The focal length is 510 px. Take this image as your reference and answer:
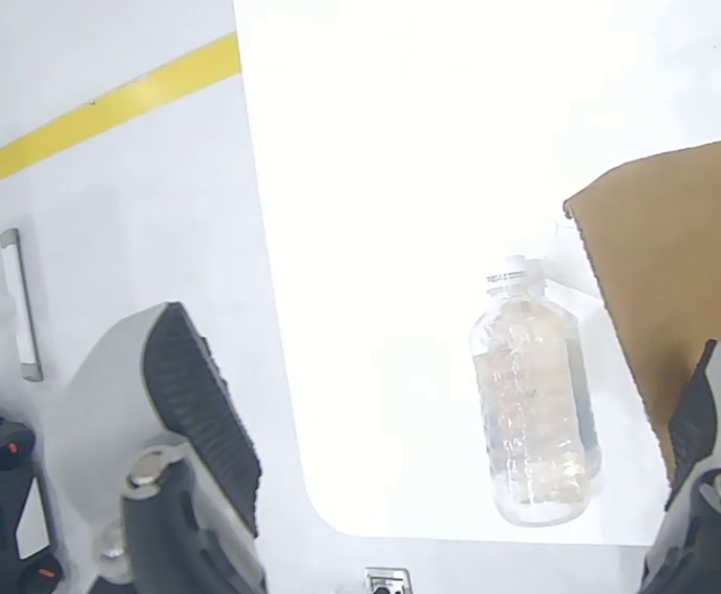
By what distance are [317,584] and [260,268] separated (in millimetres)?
773

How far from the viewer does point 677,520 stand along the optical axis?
0.249 feet

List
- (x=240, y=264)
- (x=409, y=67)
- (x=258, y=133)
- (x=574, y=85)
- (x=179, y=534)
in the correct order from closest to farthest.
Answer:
(x=179, y=534) → (x=574, y=85) → (x=409, y=67) → (x=258, y=133) → (x=240, y=264)

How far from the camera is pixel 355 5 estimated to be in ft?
1.306

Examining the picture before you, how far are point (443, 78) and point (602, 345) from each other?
0.224 meters

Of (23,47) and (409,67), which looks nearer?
(409,67)

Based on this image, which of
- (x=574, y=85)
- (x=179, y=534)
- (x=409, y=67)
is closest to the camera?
(x=179, y=534)

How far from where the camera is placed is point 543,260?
0.339 m

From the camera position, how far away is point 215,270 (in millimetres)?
1277

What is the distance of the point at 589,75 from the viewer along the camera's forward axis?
1.038 feet

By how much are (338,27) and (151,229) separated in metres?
1.096

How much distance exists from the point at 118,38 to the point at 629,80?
1.479 metres

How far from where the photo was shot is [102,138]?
4.804 ft

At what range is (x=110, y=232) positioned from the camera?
145.7cm

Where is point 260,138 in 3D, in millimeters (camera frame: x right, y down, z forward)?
(-83, -134, 450)

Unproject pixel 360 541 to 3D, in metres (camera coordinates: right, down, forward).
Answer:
(-0.003, 0.566, 1.150)

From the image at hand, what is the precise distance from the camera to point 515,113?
1.124 feet

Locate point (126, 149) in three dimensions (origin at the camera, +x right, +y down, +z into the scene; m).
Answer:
(-0.599, -0.379, 1.419)

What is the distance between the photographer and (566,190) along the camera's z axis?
1.076ft

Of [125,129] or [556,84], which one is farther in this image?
[125,129]

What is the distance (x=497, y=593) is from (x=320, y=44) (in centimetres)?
105.7

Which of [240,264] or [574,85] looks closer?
[574,85]

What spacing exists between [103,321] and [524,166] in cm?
140.9
